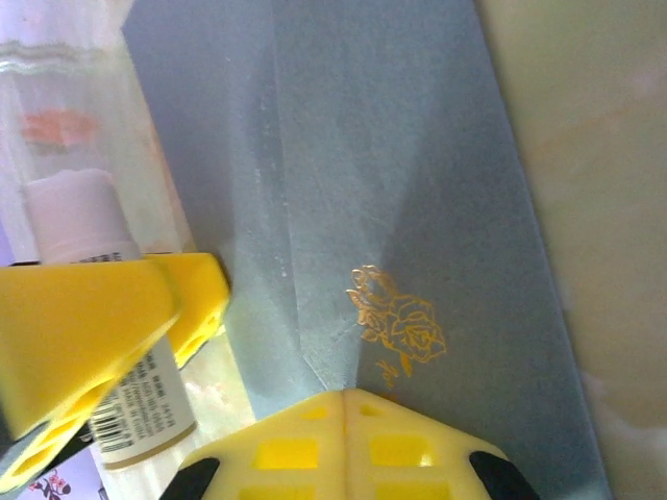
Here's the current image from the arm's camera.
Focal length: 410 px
Pixel (247,158) lies at roughly 10.1 cm from the camera.
The real-world distance between pixel (339,33) and pixel (296,428) is approximately 7.1 cm.
The depth of pixel (296,428) is 7.3 cm.
Pixel (456,476) has a depth from the camera of 5.8 cm.
Relative to the camera, pixel (257,53) sits at a depth of 8.8 cm.
Between pixel (269,35) and pixel (417,56), the one that comes first in depth is pixel (417,56).
